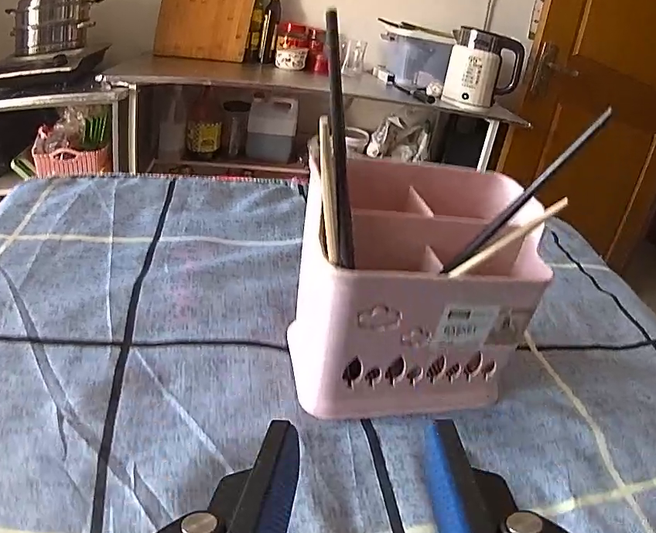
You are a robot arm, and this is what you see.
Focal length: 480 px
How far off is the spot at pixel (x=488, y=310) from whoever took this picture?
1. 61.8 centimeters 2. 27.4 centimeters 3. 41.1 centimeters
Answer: 2
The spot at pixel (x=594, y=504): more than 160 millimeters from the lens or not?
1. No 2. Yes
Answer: 2
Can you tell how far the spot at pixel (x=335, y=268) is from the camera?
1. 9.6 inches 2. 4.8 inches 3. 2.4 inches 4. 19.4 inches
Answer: 1
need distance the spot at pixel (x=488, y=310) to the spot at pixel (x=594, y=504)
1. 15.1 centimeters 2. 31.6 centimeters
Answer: 1
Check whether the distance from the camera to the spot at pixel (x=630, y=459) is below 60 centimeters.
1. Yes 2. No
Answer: 1
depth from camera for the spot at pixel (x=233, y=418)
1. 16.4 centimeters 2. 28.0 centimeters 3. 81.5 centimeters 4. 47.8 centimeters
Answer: 2
